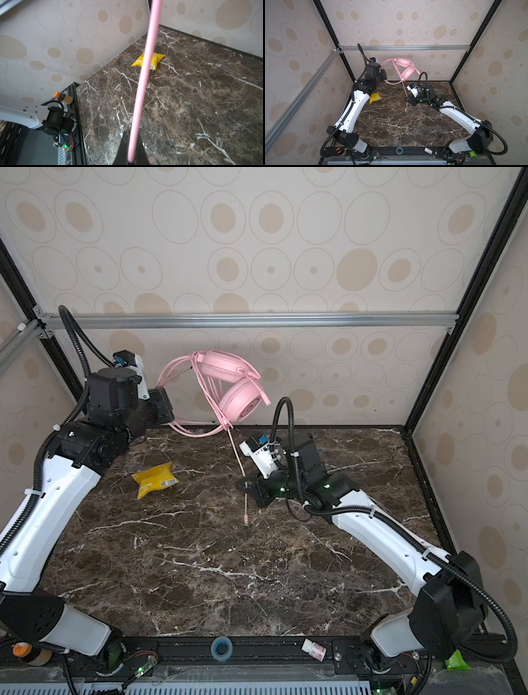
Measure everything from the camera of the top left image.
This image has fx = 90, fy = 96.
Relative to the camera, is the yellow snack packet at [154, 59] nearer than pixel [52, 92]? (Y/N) Y
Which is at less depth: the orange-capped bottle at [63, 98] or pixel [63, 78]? the orange-capped bottle at [63, 98]
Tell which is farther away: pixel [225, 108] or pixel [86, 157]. pixel [86, 157]
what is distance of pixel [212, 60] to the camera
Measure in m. 0.381 m
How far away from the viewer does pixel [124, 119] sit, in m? 0.384 m
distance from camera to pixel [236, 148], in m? 0.236 m
